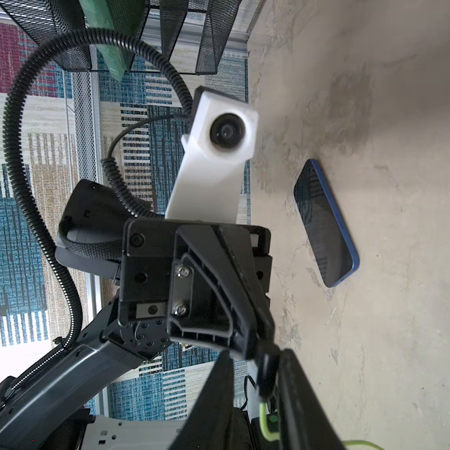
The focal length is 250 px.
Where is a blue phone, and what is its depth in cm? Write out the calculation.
Location: (324, 225)
Opposite edges: (304, 164), (344, 278)
Span in pixels = sqrt((344 - 304)**2 + (278 - 164)**2) = 121 px
Real span ~ 15.4 cm
Depth = focal length * real span / span in pixels = 250 * 15.4 / 121 = 31.8 cm
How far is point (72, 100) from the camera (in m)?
0.585
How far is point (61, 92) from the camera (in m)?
0.578
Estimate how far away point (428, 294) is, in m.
0.195
